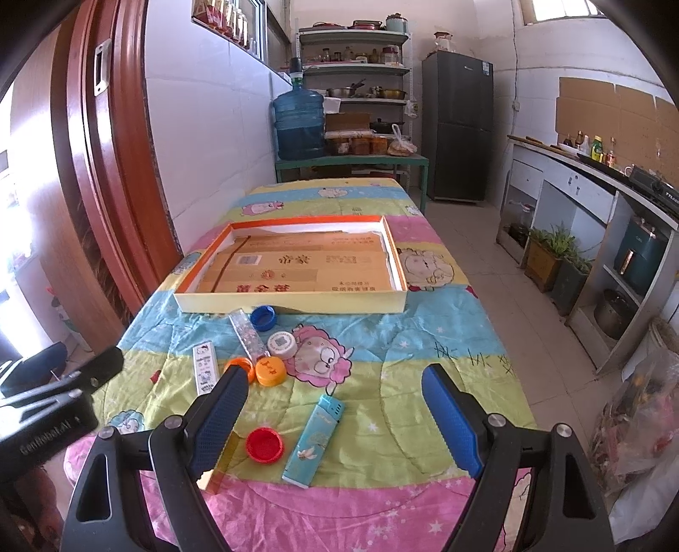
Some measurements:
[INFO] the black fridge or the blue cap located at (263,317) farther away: the black fridge
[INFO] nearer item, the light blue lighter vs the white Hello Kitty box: the light blue lighter
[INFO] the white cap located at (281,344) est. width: 3.3 centimetres
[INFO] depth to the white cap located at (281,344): 25.9 centimetres
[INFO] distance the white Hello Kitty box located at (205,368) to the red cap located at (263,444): 10.4 centimetres
